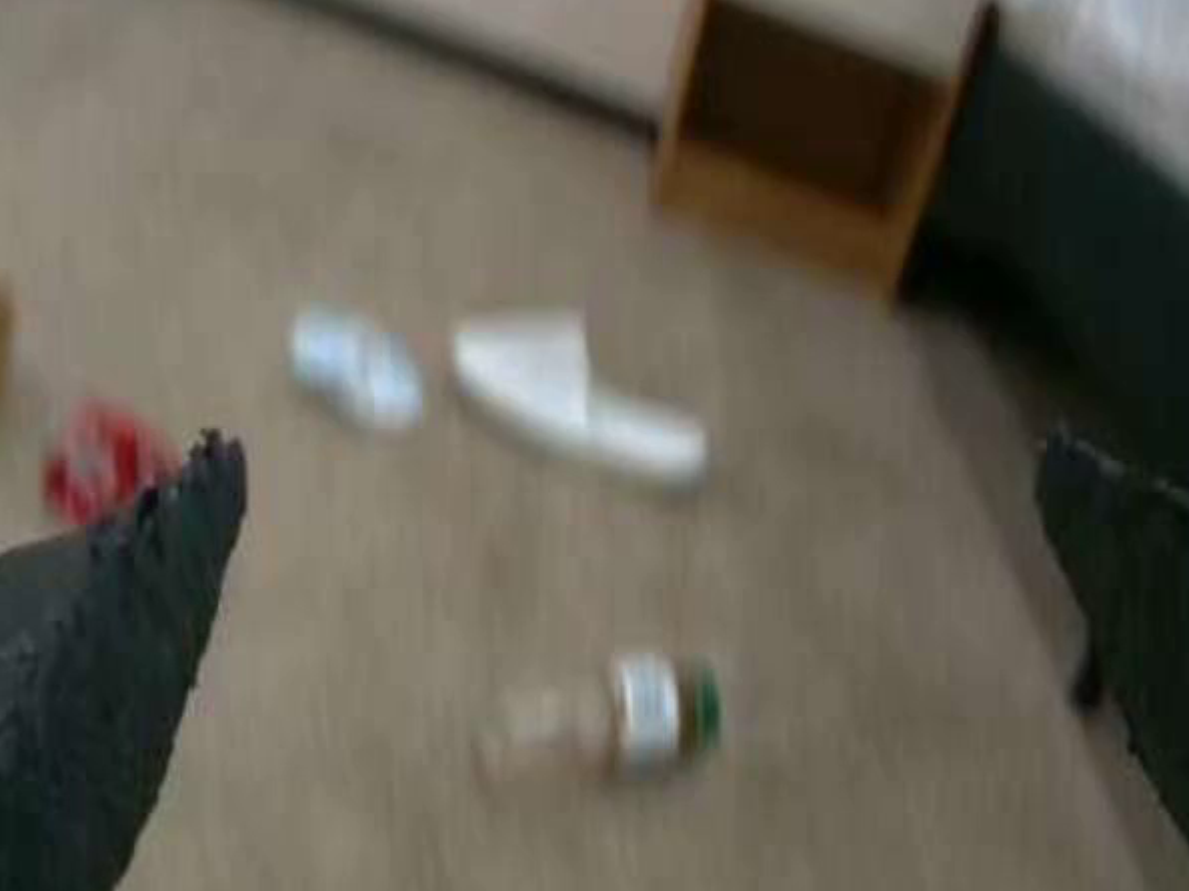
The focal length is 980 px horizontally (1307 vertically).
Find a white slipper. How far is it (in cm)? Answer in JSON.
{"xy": [523, 363], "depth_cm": 96.6}
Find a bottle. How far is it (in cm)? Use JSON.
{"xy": [649, 719], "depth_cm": 65.0}
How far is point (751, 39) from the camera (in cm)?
165.5
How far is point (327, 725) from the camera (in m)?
0.631
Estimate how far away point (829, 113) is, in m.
1.674
